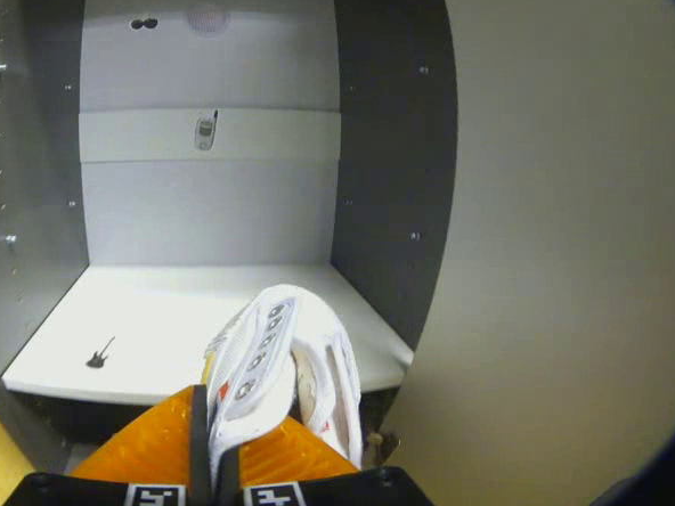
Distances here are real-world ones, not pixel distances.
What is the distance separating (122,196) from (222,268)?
179mm

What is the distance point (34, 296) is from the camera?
26.1cm

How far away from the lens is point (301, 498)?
0.069 meters

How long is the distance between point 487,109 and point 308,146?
1.054 ft

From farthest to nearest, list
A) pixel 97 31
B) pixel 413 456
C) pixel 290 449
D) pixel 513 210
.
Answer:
pixel 97 31, pixel 413 456, pixel 513 210, pixel 290 449

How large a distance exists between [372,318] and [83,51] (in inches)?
20.60

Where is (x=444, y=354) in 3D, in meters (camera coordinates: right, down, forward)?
(0.083, 0.084, 0.260)

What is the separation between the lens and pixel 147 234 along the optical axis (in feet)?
1.506

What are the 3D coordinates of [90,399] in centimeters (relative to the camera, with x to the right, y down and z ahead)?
(-16.7, 13.0, 20.9)

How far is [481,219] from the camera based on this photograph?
222mm

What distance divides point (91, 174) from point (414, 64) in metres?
0.419

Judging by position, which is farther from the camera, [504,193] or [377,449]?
[377,449]

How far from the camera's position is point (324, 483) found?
0.076 m

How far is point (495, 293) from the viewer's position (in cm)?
21.3

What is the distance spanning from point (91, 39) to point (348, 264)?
491 mm

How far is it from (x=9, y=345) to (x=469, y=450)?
0.358 metres

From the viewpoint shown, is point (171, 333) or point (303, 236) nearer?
point (171, 333)

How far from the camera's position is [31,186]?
25.1 centimetres

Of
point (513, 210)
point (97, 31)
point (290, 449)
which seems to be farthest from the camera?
point (97, 31)

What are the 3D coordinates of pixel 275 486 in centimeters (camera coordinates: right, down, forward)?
(-0.9, 6.5, 7.4)

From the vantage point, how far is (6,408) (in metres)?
0.181

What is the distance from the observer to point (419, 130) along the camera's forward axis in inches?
12.03

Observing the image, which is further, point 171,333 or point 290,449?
point 171,333
